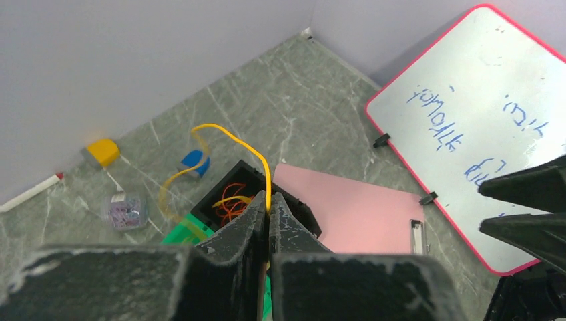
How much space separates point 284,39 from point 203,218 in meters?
0.56

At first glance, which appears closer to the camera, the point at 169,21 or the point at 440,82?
the point at 169,21

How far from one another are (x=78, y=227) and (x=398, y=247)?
1.819 feet

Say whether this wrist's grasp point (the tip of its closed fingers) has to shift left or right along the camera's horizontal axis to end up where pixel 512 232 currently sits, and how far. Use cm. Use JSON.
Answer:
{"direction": "right", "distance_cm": 17.2}

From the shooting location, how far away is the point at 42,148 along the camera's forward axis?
452 mm

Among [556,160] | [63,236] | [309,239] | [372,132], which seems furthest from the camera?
[372,132]

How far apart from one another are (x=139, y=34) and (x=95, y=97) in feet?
0.41

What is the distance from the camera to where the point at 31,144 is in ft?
1.43

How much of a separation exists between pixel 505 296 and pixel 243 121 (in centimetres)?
59.8

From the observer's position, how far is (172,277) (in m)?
0.03

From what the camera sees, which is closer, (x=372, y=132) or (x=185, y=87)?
(x=185, y=87)

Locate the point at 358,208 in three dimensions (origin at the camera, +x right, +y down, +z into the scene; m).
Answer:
(0.149, 0.089, 0.561)

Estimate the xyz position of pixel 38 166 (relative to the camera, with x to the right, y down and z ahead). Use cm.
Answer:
(-39.9, 0.7, 46.6)

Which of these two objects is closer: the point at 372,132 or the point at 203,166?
the point at 203,166

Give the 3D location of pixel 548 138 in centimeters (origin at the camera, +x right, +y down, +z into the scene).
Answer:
(43.4, -3.9, 46.5)

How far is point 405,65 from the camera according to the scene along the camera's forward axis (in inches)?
28.20

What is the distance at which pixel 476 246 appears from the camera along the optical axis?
51.0 centimetres

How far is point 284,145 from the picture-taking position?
0.61 meters

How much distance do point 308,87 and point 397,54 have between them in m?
0.24

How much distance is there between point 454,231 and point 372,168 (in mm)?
201

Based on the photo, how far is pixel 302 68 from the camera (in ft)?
2.42

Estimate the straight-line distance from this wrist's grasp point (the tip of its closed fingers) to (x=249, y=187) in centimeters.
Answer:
37.5

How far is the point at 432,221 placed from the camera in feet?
1.87

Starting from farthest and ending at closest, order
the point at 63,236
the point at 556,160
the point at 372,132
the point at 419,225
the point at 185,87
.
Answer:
the point at 372,132 > the point at 185,87 > the point at 419,225 > the point at 63,236 > the point at 556,160

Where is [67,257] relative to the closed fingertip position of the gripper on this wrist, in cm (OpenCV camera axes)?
(-1.9, -0.6, -11.6)

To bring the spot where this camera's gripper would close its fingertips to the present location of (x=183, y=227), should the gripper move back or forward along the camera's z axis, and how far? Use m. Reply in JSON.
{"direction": "forward", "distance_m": 0.266}

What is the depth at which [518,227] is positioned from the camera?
20.0cm
